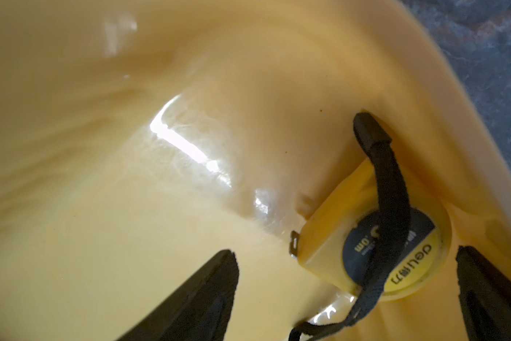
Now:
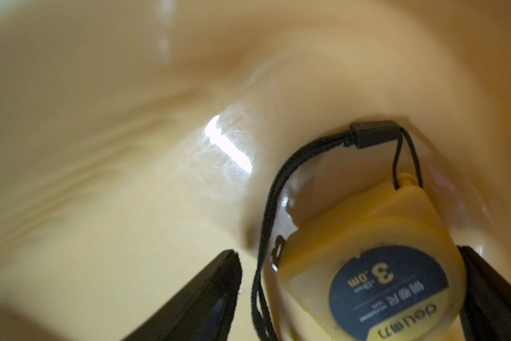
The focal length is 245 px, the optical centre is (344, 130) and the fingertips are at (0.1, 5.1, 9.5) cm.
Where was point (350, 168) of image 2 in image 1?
[293, 149]
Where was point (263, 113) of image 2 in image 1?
[205, 107]
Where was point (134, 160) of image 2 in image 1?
[80, 161]
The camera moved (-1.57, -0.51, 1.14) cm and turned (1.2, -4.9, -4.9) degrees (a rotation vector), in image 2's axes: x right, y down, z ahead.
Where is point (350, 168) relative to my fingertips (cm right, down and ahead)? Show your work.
In image 1: (293, 149)
Lens distortion: small
Without the rotation = (293, 149) rotated by (-1.2, 4.9, 4.9) degrees = (313, 150)
Shift in x = 313 - 350 = -37 px
Pixels from centre = 313 - 344 = -31 px
Depth = (focal length * move right - pixels from centre * move ahead) / shift = (245 * (-1.57) - (-31) * 1.14) / (-37) = (-384.65 - (-35.34)) / (-37) = -349.31 / (-37) = 9.4 cm
Right of the camera = (x - centre x) * depth / focal length = (350 - 344) * 9.4 / 245 = 0.2 cm
Down from the camera = (y - centre y) * depth / focal length = (168 - 130) * 9.4 / 245 = 1.5 cm
From the fingertips = (right, down, depth) - fingertips = (0.2, 1.5, 9.4) - (0.1, 5.1, 9.5) = (0.1, -3.6, -0.1) cm
If I closed now, would that point be between the fingertips? no
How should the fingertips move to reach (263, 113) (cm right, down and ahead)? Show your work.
In image 1: (205, 107)
Lens distortion: small
Without the rotation = (205, 107) rotated by (-1.2, 4.9, 4.9) degrees = (234, 103)
Shift in x = 234 - 263 = -29 px
Pixels from centre = 234 - 344 = -110 px
Depth = (focal length * move right - pixels from centre * move ahead) / shift = (245 * (-1.57) - (-110) * 1.14) / (-29) = (-384.65 - (-125.4)) / (-29) = -259.25 / (-29) = 8.9 cm
Right of the camera = (x - centre x) * depth / focal length = (263 - 344) * 8.9 / 245 = -2.9 cm
Down from the camera = (y - centre y) * depth / focal length = (113 - 130) * 8.9 / 245 = -0.6 cm
From the fingertips = (right, down, depth) - fingertips = (-2.9, -0.6, 8.9) - (0.1, 5.1, 9.5) = (-3.0, -5.7, -0.6) cm
If I closed now, would that point be between the fingertips? no
